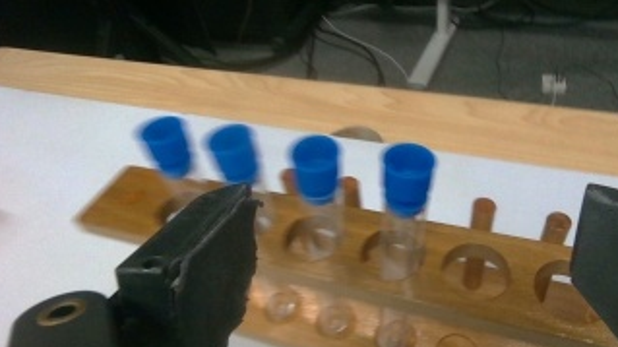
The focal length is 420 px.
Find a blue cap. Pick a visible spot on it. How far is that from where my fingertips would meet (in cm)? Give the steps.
Where the fingertips would meet: pixel (404, 210), depth ≈ 11.2 cm
Blue cap: pixel (407, 157), depth ≈ 12.8 cm
Forward = object depth - fingertip depth = 12.8 - 11.2 = 1.6 cm
Right of the fingertips ≈ 0.2 cm
Down from the fingertips ≈ -1.5 cm
Distance = √(forward² + right² + down²) = √(1.6² + 0.2² + (-1.5)²) = 2.2 cm
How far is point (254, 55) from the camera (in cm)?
157.8
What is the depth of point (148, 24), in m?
1.426
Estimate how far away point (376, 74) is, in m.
1.540
